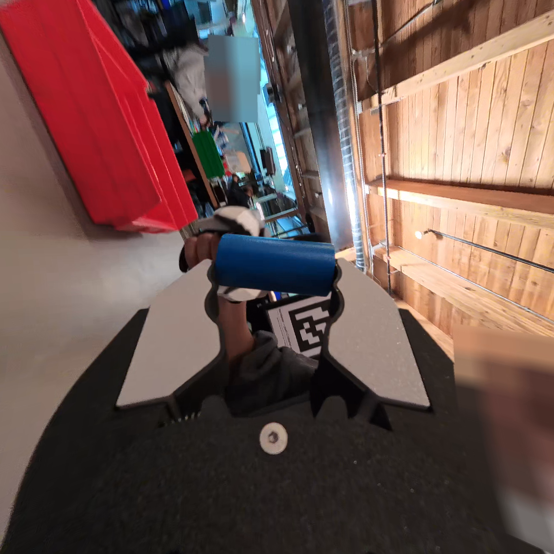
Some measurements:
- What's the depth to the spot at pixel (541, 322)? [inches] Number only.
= 95.2
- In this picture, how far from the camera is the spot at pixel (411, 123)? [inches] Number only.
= 125.8
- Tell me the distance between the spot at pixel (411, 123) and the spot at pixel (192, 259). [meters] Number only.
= 4.071
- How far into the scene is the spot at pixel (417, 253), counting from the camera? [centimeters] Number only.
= 400.9
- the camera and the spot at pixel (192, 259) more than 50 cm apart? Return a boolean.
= false
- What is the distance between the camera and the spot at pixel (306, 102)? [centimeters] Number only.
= 375.3
